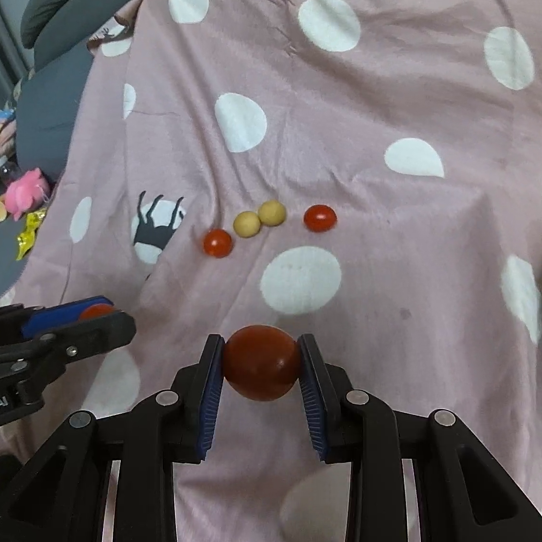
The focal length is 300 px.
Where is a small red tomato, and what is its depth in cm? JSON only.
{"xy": [319, 217], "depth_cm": 26.6}
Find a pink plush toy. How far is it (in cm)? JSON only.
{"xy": [28, 191], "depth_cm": 52.2}
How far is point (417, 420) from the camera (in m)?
0.07
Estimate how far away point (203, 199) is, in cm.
29.6
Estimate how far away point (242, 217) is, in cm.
28.9
